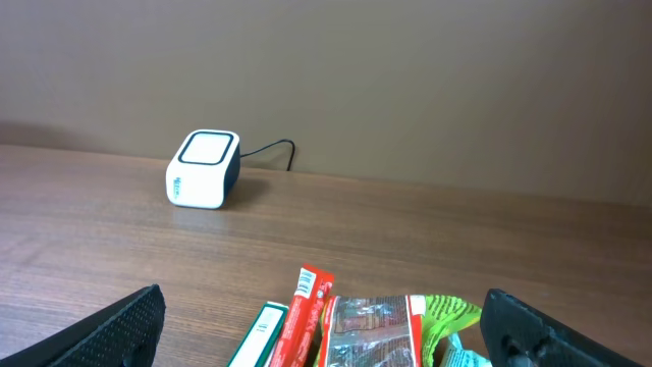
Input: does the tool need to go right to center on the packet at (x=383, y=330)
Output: yep
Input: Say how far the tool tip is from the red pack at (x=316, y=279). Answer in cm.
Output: 19.6cm
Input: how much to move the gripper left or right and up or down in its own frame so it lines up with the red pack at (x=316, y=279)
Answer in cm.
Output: left by 0.7cm / down by 12.3cm
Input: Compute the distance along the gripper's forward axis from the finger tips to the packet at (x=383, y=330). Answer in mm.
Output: 102mm
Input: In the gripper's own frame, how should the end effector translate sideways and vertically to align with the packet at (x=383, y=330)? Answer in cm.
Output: right by 4.4cm / down by 12.7cm
